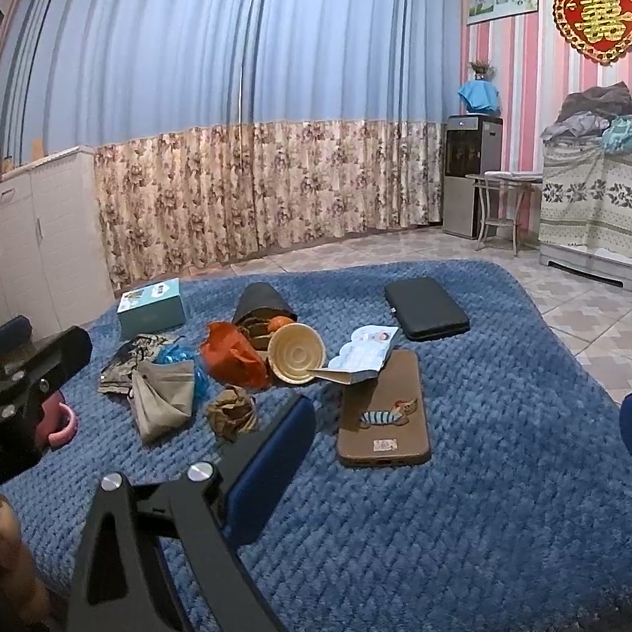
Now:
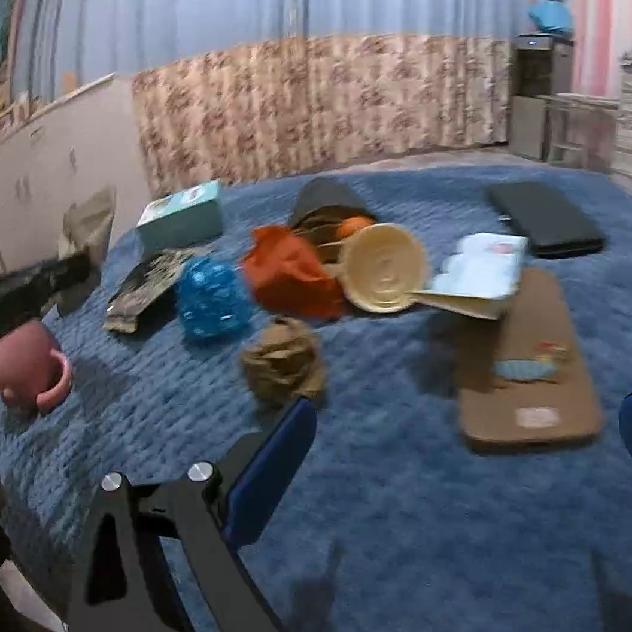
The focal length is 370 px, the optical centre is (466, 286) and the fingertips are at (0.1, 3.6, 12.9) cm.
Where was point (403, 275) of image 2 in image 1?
[310, 358]
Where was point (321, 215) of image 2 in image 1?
[255, 315]
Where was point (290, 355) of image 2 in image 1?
[236, 407]
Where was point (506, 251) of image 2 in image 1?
[384, 338]
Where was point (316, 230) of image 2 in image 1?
[252, 327]
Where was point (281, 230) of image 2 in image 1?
[228, 325]
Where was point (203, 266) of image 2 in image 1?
[173, 352]
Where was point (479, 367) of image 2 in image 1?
[354, 416]
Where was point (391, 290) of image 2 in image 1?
[302, 369]
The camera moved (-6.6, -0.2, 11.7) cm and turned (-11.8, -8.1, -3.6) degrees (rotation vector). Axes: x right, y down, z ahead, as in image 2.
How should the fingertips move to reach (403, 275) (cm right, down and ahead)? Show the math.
Match in image 1: (310, 358)
Lens distortion: too large to triangulate
Depth ~ 25.9 cm
Right of the camera = (x - centre x) * depth / focal length = (403 - 466) * 25.9 / 370 = -4.4 cm
Down from the camera = (y - centre y) * depth / focal length = (275 - 286) * 25.9 / 370 = -0.8 cm
Offset = (right, down, depth) - fingertips = (-4.4, -0.8, 25.9) - (0.1, 3.6, 12.9) = (-4.5, -4.4, 13.0) cm
Between the fingers? no
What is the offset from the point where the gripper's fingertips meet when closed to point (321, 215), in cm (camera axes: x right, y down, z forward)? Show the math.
Match in image 1: (255, 315)
Lens distortion: too large to triangulate
Depth ~ 29.5 cm
Right of the camera ~ -12.4 cm
Down from the camera ~ -6.1 cm
Offset = (right, down, depth) - fingertips = (-12.4, -6.1, 29.5) - (0.1, 3.6, 12.9) = (-12.5, -9.7, 16.6) cm
Between the fingers? no
